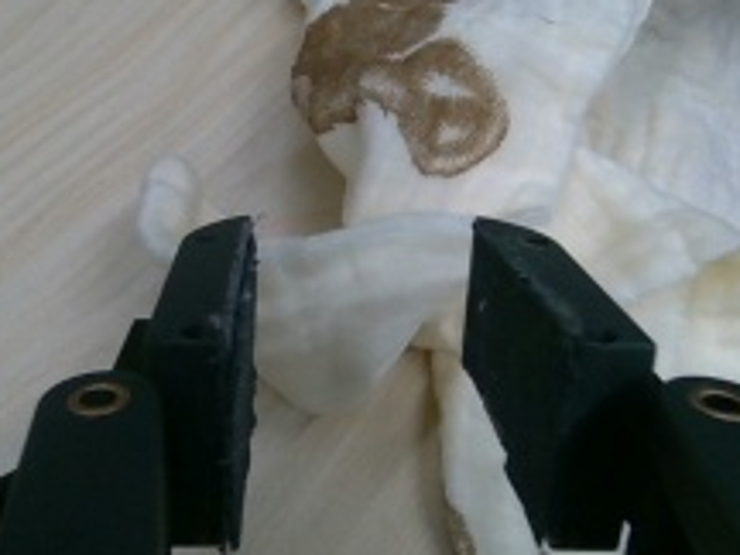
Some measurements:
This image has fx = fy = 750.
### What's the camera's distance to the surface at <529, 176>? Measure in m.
0.153m.

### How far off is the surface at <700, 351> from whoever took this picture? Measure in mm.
171mm.

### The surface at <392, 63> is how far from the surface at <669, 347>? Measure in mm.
86mm.

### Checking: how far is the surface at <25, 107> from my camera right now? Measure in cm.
18.6cm.

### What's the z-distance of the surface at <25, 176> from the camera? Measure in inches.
6.9in.

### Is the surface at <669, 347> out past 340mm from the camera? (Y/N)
N.

